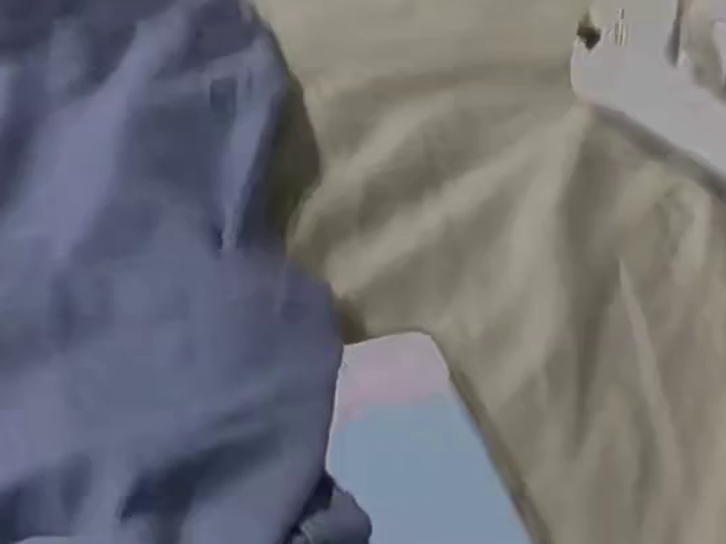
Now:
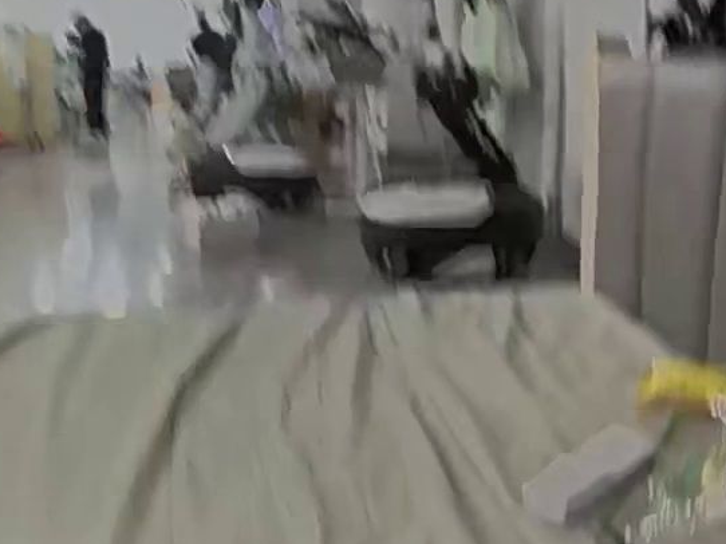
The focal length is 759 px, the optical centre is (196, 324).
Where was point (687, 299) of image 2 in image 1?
out of view
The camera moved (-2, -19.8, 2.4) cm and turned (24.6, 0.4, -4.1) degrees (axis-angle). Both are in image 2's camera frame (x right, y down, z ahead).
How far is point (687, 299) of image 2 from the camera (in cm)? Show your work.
Match in image 1: out of view, so can't triangulate
Depth ≈ 78.1 cm
